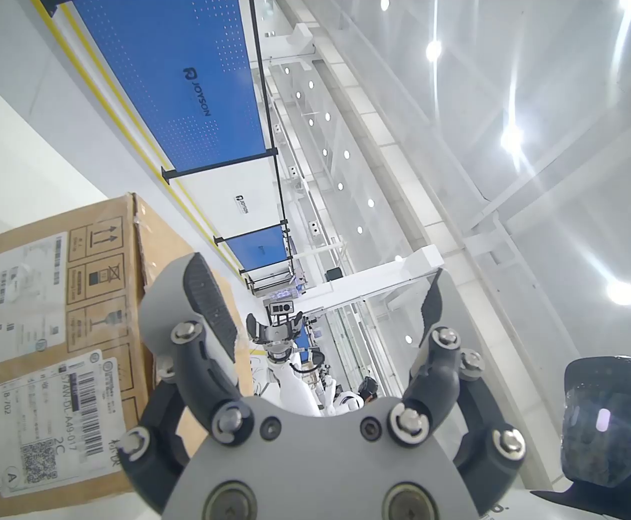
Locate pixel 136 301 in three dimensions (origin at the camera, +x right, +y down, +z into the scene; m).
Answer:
(-0.140, 0.032, 0.184)

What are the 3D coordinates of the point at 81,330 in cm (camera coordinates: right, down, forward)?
(-17.7, 5.3, 17.4)

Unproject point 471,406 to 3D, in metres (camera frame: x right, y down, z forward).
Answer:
(0.050, 0.048, 0.073)

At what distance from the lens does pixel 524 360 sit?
13.837 feet

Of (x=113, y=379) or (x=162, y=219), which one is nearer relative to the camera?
(x=113, y=379)

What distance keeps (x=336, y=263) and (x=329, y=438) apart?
719.1 centimetres

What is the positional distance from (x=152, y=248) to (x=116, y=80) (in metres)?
2.18

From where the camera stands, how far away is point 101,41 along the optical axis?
4.489 ft

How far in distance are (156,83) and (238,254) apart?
269.0 centimetres

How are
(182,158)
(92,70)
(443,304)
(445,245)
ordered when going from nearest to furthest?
(443,304) → (92,70) → (182,158) → (445,245)

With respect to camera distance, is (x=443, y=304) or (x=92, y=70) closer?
(x=443, y=304)

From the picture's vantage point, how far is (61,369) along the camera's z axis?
16.3 centimetres

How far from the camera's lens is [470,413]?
0.07 m

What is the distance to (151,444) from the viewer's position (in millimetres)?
65

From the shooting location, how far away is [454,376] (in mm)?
69

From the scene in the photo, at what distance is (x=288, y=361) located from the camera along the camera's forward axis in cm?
59.8

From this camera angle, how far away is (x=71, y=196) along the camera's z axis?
0.35m

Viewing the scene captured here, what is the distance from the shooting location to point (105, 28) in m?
1.32

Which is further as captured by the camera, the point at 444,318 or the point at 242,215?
the point at 242,215

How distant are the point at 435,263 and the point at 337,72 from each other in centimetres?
548.1

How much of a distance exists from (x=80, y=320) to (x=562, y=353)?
579.0 cm

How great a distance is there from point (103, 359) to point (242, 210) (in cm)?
311.8

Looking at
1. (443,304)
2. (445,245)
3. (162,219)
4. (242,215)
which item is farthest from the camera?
(445,245)
